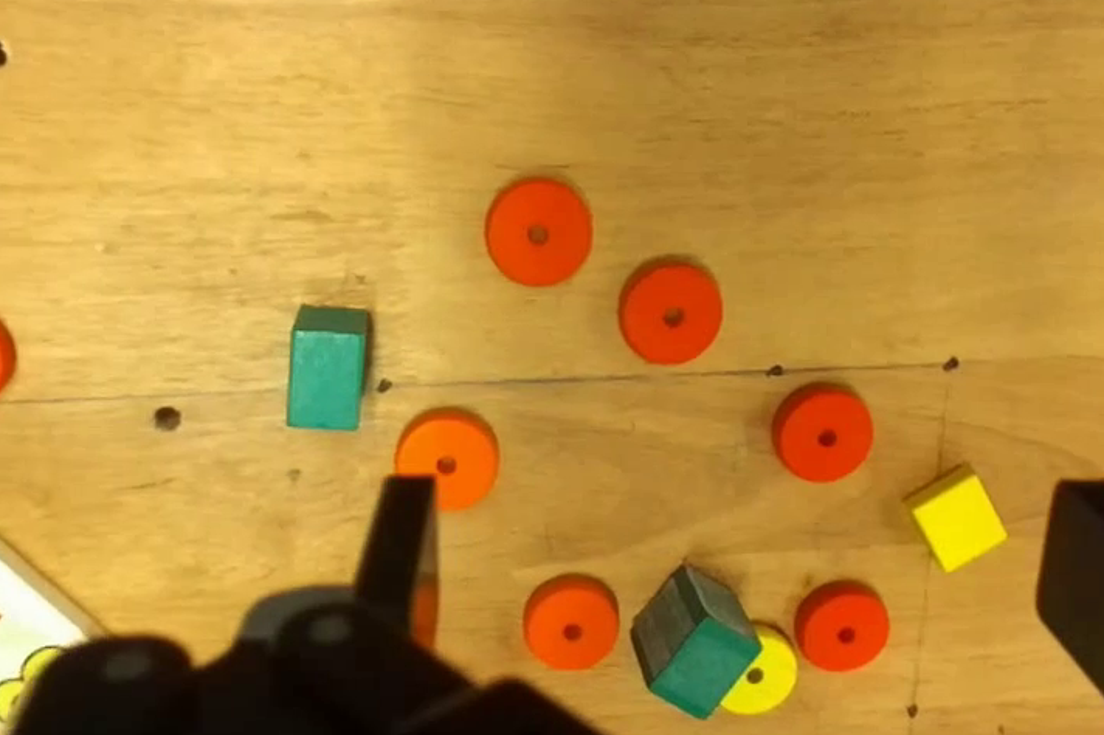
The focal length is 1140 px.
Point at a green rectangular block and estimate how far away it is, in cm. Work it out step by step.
Position in the image: (332, 327)
Endpoints: (291, 365), (365, 371)
Span in pixels = √((365 - 291)² + (371 - 365)²) = 74 px
Real span ≈ 2.4 cm
Depth = focal length × real span / span in pixels = 1140 × 2.4 / 74 = 37.0 cm
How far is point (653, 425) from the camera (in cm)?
42.4
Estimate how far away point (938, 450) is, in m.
0.441
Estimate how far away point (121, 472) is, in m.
0.409
